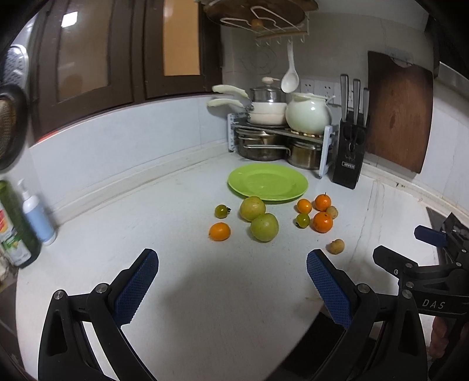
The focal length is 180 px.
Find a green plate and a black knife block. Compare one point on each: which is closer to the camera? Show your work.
Green plate: pixel (267, 181), depth ≈ 51.2 cm
Black knife block: pixel (352, 135), depth ≈ 40.0 cm
Compare the depths: 40.0 < 51.2
Answer: black knife block
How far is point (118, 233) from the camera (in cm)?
33.8
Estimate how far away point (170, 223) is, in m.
0.370
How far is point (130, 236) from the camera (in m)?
0.333
